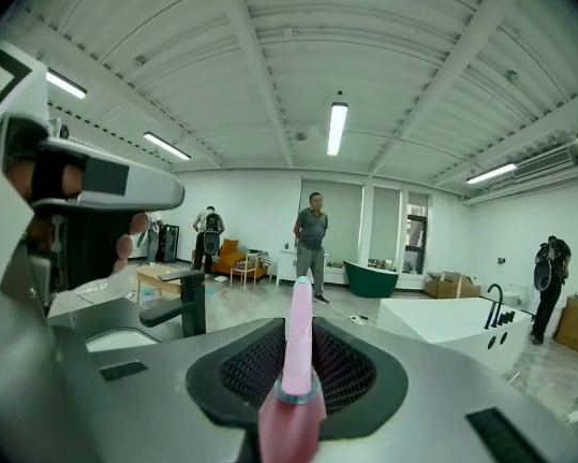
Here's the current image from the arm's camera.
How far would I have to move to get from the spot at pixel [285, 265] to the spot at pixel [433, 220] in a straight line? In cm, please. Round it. approximately 399 centimetres
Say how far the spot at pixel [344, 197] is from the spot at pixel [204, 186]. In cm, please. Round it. approximately 382 centimetres
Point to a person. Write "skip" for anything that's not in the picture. [312, 234]
